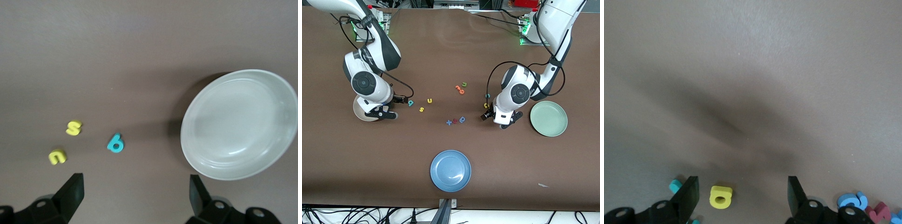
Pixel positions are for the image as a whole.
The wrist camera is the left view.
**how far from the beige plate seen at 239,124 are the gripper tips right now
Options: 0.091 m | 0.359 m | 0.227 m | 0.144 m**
0.227 m

